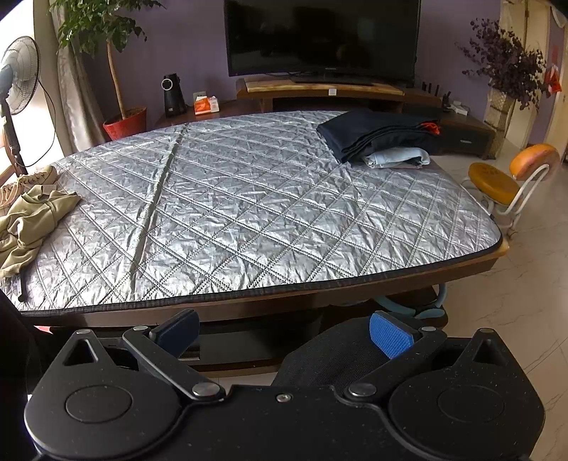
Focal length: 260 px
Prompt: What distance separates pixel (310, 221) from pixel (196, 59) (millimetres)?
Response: The distance is about 1477 millimetres.

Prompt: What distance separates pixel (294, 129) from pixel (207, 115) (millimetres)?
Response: The distance is about 787 millimetres.

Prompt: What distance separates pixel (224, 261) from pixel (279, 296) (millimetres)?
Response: The distance is about 89 millimetres.

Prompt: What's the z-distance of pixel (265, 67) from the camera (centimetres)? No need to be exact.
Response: It's roughly 113 centimetres from the lens.

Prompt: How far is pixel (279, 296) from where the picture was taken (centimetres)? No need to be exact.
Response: Approximately 31 centimetres.

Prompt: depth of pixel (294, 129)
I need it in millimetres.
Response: Depth: 662 millimetres.

